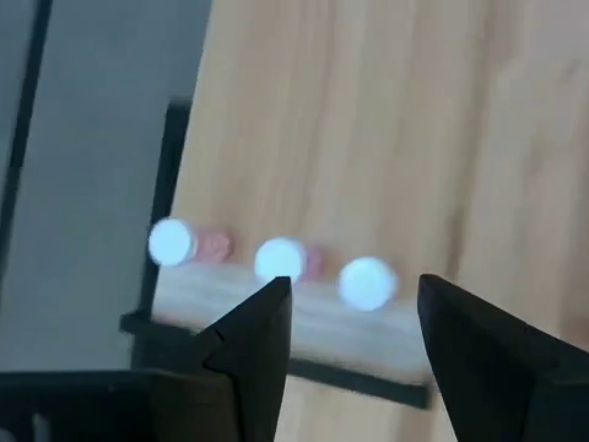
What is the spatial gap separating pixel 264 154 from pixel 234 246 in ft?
0.226

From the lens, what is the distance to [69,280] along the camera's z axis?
1.514 meters

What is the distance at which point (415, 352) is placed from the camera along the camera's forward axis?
0.244m

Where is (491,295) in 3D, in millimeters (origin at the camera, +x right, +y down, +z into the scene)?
(188, 71, 366)

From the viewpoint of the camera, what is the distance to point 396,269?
253mm

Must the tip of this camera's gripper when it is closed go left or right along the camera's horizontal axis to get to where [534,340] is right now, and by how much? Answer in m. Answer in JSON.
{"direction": "right", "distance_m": 0.025}

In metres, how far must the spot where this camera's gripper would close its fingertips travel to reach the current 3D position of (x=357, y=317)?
0.156

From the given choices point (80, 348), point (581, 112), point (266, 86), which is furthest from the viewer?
point (80, 348)

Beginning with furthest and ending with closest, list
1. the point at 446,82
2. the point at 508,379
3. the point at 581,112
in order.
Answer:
the point at 581,112
the point at 446,82
the point at 508,379

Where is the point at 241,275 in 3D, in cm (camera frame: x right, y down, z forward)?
(-3.7, 3.8, 28.2)

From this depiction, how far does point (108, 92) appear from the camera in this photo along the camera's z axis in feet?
5.035

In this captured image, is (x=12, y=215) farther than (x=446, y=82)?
Yes

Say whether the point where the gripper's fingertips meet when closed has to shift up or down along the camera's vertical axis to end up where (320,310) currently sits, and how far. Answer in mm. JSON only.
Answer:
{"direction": "down", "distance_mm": 39}

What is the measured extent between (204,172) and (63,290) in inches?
58.42

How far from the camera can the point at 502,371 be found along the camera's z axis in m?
0.064

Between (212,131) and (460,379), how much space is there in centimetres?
25.8

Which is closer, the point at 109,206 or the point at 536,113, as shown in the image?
the point at 536,113

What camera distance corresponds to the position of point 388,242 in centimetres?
25.6

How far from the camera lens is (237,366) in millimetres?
62

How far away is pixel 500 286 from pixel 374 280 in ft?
0.760

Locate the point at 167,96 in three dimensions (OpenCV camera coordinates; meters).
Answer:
(-0.454, -0.448, 1.458)

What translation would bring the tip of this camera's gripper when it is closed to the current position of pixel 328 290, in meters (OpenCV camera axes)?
(0.006, 0.026, 0.155)

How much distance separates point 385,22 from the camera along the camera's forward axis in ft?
0.885

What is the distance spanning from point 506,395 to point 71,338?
170.6 centimetres

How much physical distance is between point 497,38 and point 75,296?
1571 millimetres

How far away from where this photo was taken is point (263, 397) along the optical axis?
0.075 m

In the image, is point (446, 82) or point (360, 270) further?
point (446, 82)
